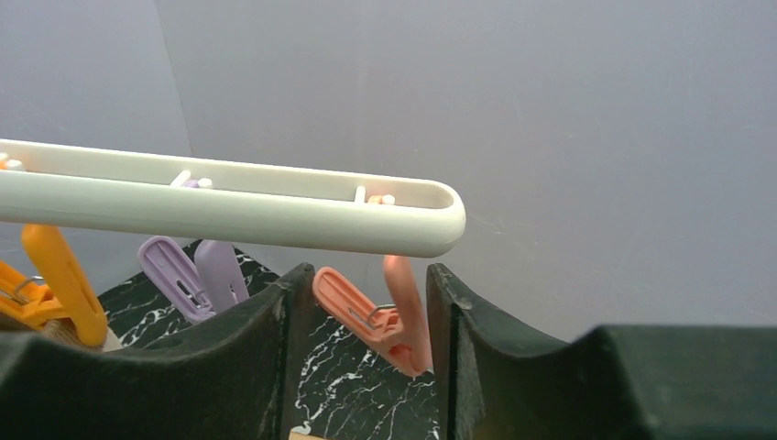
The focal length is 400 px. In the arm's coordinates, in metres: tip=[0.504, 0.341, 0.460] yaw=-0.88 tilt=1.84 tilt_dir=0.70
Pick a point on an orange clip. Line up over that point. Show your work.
Orange clip: pixel (389, 327)
Where the gripper would land: (368, 271)
Gap right in the image ≈ 0.010 m
Gap up in the image ≈ -0.008 m
Image right, in the arm's axes = (cos(yaw), sin(yaw)) = (cos(-0.88), sin(-0.88)) = (0.637, -0.771)
Image up, in the arm's axes = (-sin(yaw), cos(yaw)) = (0.771, 0.637)
Move = gap right × image right + gap up × image up = 0.010 × (0.637, -0.771) + (-0.008) × (0.771, 0.637) = (0.000, -0.013) m
Goal = tip + move = (0.504, 0.341) + (0.000, -0.013) = (0.504, 0.328) m
Length of the move = √(0.000² + (-0.013)²) = 0.013 m
Lined up to begin with (within 0.02 m)? 0.013 < 0.02, so yes
